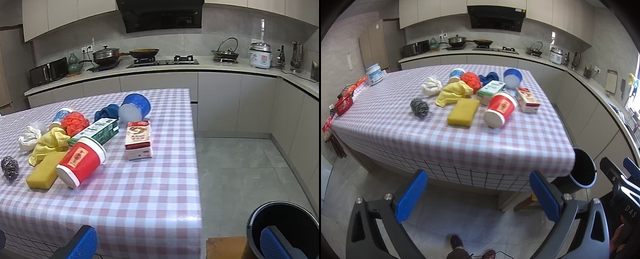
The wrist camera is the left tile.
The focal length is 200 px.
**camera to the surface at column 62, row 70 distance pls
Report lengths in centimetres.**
217.4 centimetres.

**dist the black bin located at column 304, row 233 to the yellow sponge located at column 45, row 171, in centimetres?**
I'd say 69.5 centimetres.

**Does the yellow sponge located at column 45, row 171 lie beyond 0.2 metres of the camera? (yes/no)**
Yes.

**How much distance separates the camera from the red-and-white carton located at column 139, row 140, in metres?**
It's 0.367 metres away.

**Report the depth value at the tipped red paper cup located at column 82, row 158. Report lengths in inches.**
Close to 12.2 inches.

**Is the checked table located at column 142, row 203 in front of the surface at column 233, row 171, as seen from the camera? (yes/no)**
Yes.

